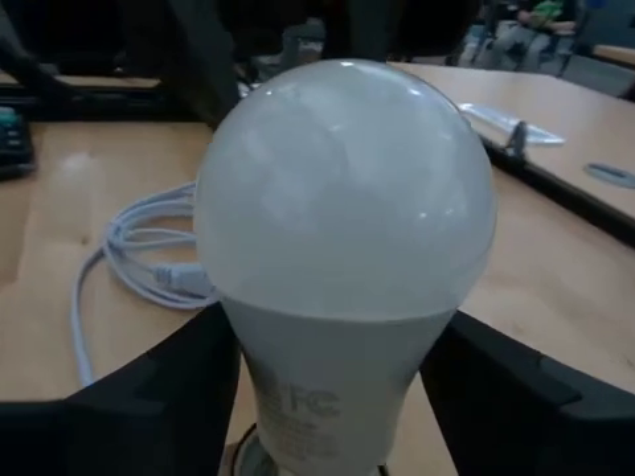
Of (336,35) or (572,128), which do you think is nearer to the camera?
(336,35)

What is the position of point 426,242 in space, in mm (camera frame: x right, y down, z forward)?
(16, 1, 66)

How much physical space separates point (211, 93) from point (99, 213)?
0.774 feet

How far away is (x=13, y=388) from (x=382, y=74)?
8.37 inches

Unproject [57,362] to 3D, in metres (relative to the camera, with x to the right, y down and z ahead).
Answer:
(-0.129, 0.062, 0.203)

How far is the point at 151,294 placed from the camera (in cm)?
24.8

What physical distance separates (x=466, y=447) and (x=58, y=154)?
1.374ft

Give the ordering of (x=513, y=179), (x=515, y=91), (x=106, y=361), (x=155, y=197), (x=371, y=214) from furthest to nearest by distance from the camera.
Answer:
(x=515, y=91)
(x=513, y=179)
(x=155, y=197)
(x=106, y=361)
(x=371, y=214)

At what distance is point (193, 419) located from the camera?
0.07 metres

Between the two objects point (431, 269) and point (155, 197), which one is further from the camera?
point (155, 197)

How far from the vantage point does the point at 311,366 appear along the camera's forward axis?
0.07 meters

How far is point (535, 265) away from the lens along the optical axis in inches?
14.50

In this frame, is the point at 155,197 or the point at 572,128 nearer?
the point at 155,197

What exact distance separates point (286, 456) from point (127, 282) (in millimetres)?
188

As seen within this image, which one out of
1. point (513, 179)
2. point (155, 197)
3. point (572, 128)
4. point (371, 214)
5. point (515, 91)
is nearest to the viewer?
point (371, 214)

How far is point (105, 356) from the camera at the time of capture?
0.694 ft

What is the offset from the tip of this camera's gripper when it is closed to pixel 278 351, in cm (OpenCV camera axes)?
(-0.8, 0.1, -3.4)

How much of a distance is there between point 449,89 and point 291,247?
92.6cm

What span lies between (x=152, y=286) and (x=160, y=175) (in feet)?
0.53

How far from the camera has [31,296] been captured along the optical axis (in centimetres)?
23.4

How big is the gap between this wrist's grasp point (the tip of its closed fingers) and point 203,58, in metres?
0.08

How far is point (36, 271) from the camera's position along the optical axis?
25.2 cm

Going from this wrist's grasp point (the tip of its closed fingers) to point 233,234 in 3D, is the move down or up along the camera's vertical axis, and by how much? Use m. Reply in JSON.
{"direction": "up", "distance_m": 0.019}

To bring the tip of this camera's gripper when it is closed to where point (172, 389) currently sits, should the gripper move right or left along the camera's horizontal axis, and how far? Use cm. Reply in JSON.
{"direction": "left", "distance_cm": 2.2}

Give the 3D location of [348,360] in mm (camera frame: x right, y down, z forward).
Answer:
(5, 20, 73)

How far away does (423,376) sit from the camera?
0.10m

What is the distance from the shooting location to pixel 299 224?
65 millimetres
